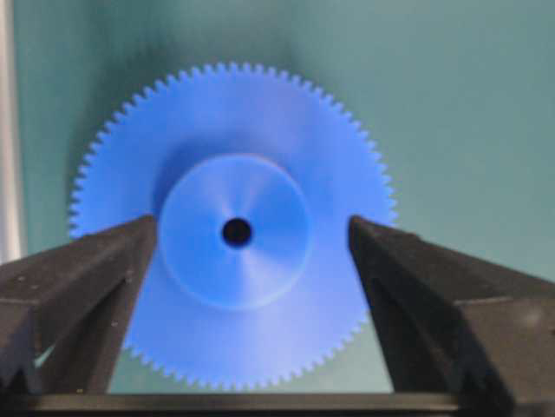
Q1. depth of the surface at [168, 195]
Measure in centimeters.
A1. About 16.6 cm from the camera.

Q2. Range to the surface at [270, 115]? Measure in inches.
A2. Roughly 6.9 in from the viewpoint.

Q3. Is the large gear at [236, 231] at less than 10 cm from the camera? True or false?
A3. false

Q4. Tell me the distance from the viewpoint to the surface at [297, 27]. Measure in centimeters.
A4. 17.7 cm or so.

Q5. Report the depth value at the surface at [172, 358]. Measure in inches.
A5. Looks like 7.1 in.

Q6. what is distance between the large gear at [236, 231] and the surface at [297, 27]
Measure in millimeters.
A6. I'd say 68 mm.

